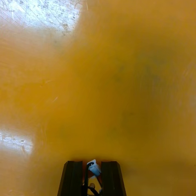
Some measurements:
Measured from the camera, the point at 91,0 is 74 millimetres away.
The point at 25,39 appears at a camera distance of 78 millimetres.
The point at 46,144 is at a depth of 97 millimetres.
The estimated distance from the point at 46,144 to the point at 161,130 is 69 millimetres.
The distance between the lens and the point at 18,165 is 101 millimetres.
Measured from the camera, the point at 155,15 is 78 millimetres away.
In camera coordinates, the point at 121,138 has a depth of 97 millimetres.
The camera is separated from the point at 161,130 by 97 millimetres.
